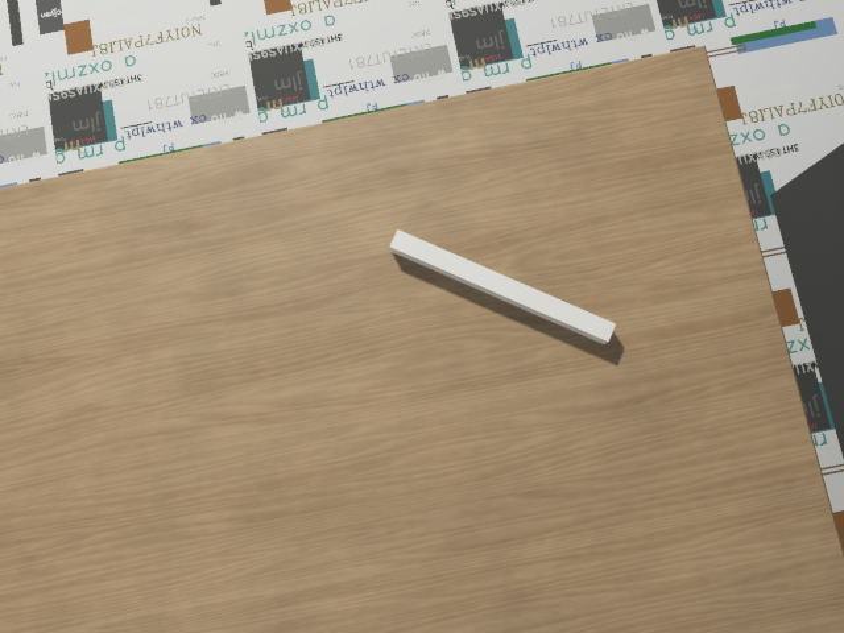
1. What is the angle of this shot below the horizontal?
About 81 degrees
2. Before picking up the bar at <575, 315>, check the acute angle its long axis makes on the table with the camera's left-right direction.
About 24 degrees
